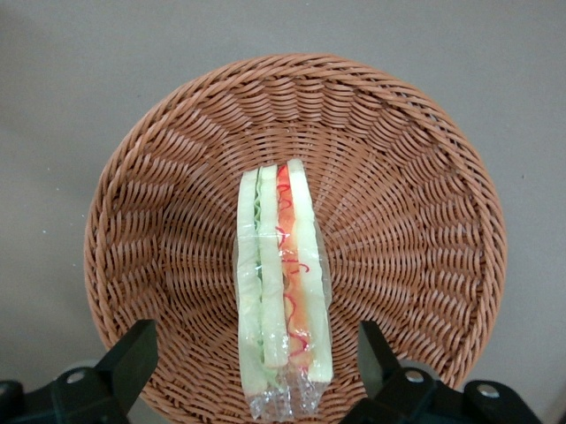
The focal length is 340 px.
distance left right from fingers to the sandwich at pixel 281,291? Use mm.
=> right: 10
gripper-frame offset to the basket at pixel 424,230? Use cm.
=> right: 12.6, up: 2.2 and forward: 11.9
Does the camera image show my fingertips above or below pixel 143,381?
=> Above
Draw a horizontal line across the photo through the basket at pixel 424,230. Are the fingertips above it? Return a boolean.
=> False
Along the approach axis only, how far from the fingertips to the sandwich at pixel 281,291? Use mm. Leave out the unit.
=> 29
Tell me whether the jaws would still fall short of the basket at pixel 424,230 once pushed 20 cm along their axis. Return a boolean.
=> False
